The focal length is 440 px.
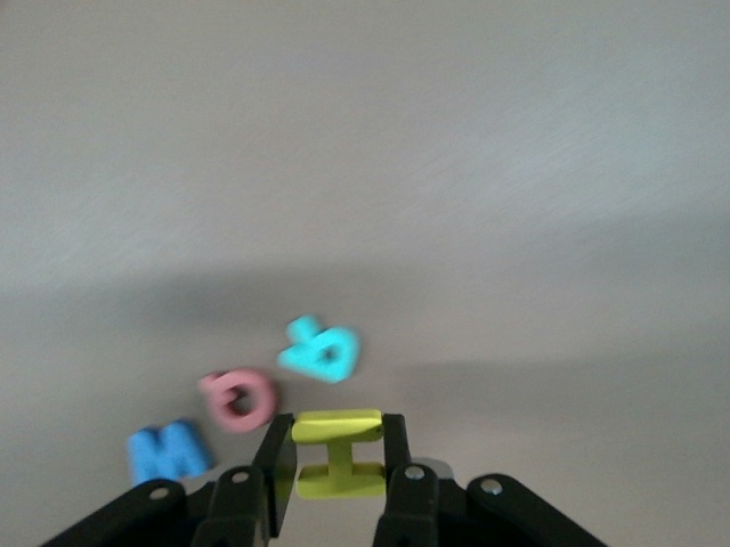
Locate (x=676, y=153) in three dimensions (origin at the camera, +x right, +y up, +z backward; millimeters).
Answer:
(152, 60, -214)

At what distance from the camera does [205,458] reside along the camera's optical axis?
0.239m

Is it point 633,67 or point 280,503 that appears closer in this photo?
point 280,503

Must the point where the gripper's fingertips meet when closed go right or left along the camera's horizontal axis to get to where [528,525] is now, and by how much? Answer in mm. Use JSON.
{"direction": "right", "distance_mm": 45}

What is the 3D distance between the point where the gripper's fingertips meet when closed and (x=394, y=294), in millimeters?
84

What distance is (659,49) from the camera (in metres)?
0.211

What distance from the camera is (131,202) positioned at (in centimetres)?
23.1

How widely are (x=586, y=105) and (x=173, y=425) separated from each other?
26.6 cm

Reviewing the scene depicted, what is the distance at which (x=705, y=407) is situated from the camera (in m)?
0.223

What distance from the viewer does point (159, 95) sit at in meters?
0.226

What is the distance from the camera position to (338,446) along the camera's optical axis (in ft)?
0.495

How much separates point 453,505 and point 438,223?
0.464 ft

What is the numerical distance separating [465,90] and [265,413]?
0.193 metres

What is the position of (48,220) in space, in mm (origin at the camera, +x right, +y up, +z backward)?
(-171, 29, -235)

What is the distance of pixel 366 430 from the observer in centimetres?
15.0

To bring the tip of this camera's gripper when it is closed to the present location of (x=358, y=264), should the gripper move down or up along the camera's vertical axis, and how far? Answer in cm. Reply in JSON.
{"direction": "up", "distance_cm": 6.5}

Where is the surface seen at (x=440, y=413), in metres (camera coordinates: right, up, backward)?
(0.038, -0.072, -0.231)

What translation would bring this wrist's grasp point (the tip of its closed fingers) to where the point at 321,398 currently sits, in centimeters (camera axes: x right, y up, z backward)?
(-1.4, -0.5, -7.0)

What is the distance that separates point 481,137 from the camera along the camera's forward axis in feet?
0.717

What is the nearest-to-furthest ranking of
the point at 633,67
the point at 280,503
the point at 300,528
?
1. the point at 280,503
2. the point at 633,67
3. the point at 300,528

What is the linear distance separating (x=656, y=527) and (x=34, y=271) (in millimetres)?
358

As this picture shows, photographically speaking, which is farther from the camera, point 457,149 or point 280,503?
point 457,149

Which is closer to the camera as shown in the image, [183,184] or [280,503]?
[280,503]

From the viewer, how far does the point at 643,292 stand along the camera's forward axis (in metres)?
0.220

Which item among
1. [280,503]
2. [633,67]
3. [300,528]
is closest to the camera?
[280,503]

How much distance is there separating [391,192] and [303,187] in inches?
1.76

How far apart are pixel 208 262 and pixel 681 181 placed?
0.242 metres
